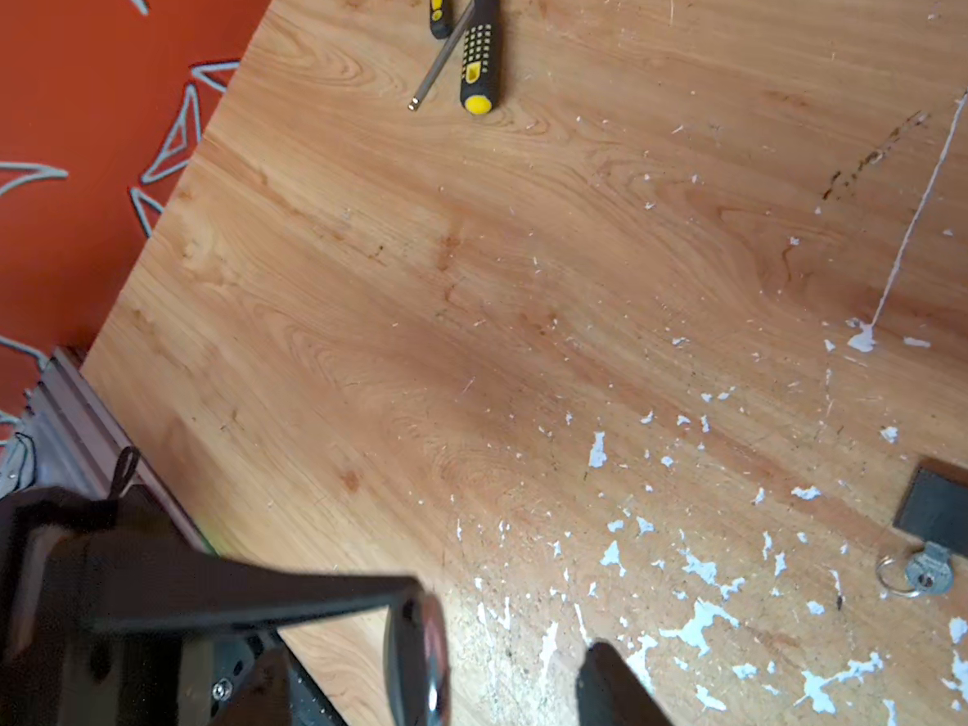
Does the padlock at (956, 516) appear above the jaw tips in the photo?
yes
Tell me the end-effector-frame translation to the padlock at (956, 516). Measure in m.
0.226 right, 0.077 down, 0.120 forward
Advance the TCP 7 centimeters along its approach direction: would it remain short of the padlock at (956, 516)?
yes
